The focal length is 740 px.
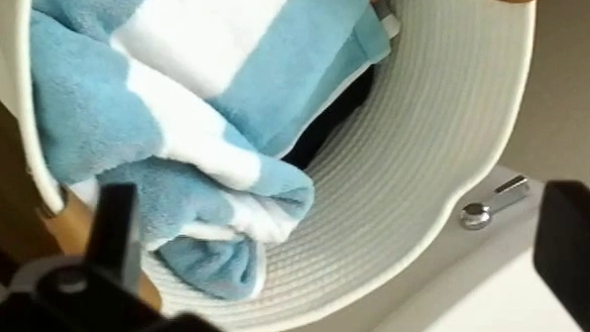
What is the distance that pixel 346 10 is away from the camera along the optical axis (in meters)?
0.624

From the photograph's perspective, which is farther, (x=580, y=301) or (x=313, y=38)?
(x=313, y=38)

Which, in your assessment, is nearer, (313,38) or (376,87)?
(313,38)

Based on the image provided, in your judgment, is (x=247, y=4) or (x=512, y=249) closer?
(x=247, y=4)

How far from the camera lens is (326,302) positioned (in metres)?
0.628

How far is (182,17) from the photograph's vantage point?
0.549m

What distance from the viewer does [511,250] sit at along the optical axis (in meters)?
0.717

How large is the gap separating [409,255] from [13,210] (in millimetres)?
963

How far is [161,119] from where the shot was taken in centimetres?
50.4

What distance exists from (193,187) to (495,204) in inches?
14.00

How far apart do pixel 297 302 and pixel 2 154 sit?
2.910 ft

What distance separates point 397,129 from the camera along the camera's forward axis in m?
0.704

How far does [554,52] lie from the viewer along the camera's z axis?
1229 millimetres

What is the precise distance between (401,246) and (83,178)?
28.9 cm

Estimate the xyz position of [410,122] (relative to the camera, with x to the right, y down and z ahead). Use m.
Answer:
(0.104, -0.040, 0.693)

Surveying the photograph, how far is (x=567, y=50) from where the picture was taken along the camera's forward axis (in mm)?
1217

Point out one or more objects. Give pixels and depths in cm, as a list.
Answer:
- basket [453,68]: 65.4 cm

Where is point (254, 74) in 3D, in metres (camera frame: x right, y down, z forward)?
(-0.034, -0.075, 0.601)
